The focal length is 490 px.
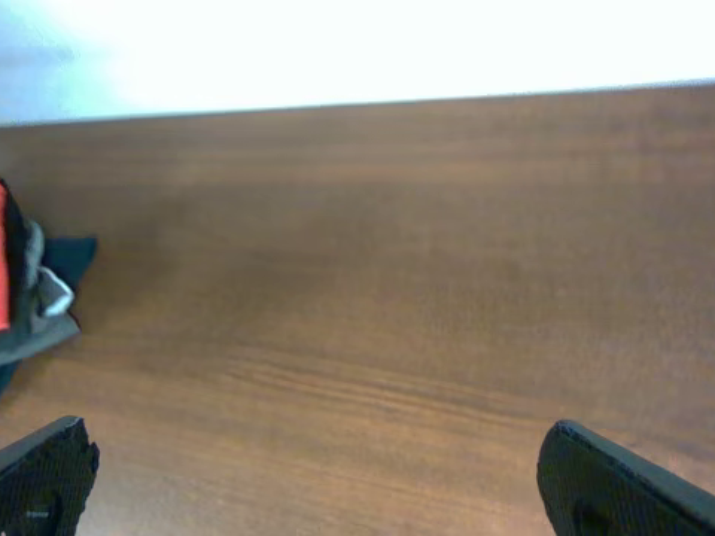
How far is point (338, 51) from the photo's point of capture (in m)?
0.617

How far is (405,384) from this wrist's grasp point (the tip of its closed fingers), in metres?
0.385

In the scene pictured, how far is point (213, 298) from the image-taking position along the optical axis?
565mm

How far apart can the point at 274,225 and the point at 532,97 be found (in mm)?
360

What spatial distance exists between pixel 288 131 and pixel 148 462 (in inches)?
18.13

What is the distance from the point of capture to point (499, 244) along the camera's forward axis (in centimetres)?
52.5

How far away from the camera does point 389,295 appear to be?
52.0cm

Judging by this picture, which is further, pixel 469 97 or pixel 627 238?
pixel 469 97

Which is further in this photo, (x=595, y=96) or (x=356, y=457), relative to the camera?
(x=595, y=96)

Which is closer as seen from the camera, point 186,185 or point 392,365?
point 392,365

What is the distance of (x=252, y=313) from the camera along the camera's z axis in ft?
1.779

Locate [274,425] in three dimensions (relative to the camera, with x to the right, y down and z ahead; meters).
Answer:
(-0.082, 0.155, 0.472)

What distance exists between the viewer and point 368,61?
624mm

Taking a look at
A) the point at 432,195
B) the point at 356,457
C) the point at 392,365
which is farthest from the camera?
the point at 432,195

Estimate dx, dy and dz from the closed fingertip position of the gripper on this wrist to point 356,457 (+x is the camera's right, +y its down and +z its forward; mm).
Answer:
(7, 138, 347)

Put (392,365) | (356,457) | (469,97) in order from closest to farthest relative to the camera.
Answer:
1. (356,457)
2. (392,365)
3. (469,97)

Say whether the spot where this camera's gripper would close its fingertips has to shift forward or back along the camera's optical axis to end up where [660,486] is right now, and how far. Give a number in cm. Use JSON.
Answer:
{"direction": "back", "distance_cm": 2.5}

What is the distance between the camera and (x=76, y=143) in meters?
0.788

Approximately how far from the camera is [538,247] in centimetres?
51.4

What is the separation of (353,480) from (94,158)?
0.650 metres

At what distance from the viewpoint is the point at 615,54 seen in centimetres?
56.5

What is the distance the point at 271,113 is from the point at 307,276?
29.7 centimetres

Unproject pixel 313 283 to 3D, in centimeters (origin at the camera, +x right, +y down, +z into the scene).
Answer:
(-5.1, 1.8, 54.7)

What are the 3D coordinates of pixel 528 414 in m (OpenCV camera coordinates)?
(0.147, 0.128, 0.433)

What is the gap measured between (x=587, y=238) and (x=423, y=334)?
19.2cm

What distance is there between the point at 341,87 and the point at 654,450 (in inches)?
21.29

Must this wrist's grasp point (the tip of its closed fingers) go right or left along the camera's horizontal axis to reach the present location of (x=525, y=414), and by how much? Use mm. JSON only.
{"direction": "right", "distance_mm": 153}
